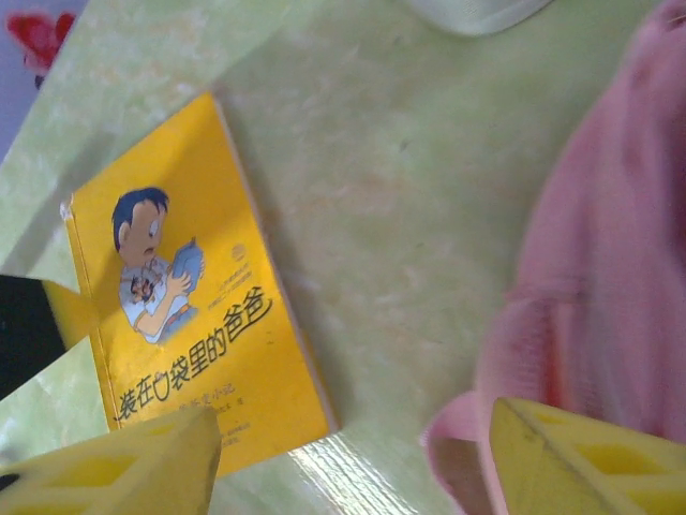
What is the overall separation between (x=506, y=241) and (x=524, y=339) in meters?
0.07

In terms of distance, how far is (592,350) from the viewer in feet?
0.35

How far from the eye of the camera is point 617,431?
7.2 cm

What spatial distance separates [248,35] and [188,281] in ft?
0.52

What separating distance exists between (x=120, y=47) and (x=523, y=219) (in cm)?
31.3

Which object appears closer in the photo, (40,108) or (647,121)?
(647,121)

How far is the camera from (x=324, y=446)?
0.689ft

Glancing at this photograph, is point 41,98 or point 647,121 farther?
point 41,98

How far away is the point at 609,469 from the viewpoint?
0.234 ft

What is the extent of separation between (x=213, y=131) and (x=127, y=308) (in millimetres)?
121

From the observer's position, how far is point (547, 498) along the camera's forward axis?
6.8 cm

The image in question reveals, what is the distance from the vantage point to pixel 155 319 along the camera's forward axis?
0.808 ft

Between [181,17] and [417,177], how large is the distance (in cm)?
21.5

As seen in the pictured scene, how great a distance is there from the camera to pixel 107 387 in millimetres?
255

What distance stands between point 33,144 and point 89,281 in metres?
0.15

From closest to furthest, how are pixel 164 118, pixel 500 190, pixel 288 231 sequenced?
pixel 500 190
pixel 288 231
pixel 164 118

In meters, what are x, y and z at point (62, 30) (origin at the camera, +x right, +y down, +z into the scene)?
(-0.276, -0.221, 0.402)

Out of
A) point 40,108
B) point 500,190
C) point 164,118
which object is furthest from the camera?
point 40,108

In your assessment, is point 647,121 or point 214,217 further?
point 214,217

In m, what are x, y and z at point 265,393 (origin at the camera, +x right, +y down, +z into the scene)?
(-0.041, 0.068, 0.210)

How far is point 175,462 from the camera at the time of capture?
0.237 ft

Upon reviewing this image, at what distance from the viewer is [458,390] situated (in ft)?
0.62

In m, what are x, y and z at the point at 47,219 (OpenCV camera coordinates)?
(-0.231, -0.030, 0.319)
